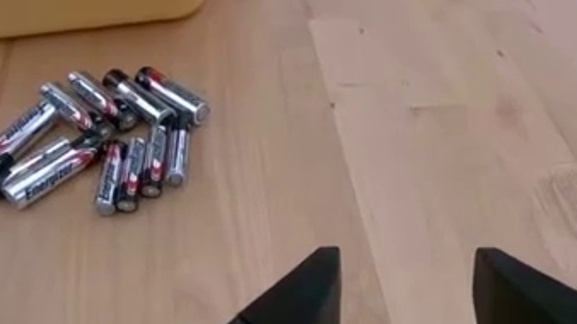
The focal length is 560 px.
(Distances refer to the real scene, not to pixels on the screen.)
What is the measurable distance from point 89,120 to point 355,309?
17.2 cm

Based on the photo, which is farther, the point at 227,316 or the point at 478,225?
the point at 478,225

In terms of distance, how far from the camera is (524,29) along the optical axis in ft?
1.316

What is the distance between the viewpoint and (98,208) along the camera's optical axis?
28.0cm

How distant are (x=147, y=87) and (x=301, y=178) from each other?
0.104 metres

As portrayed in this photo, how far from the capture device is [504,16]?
41.2cm

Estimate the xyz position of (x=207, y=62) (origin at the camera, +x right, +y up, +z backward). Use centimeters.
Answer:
(-5.0, 6.3, -36.1)

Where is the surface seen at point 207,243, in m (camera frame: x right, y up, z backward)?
(-0.038, -0.039, -0.270)

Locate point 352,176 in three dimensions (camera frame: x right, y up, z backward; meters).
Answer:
(0.035, -0.008, -0.300)

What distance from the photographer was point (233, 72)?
35.5 cm

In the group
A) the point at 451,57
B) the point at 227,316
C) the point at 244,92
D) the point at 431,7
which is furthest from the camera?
the point at 431,7

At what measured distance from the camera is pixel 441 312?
9.68 inches

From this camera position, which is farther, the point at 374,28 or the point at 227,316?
the point at 374,28

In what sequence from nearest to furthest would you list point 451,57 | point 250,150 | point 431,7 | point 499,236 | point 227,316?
point 227,316 → point 499,236 → point 250,150 → point 451,57 → point 431,7

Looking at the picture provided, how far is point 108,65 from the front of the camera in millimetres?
356

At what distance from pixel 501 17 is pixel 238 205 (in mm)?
261

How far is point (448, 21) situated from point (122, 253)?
280 mm

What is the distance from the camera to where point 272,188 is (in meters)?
0.294

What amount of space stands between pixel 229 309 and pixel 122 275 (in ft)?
0.168

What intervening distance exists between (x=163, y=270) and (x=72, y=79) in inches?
5.21

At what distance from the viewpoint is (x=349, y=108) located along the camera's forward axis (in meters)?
0.336

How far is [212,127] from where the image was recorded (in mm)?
323
